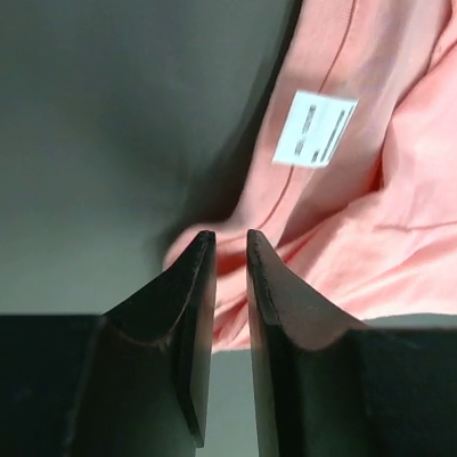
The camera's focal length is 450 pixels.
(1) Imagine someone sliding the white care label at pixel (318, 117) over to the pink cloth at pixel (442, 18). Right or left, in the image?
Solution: right
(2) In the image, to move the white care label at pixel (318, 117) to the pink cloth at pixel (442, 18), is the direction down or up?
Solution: up
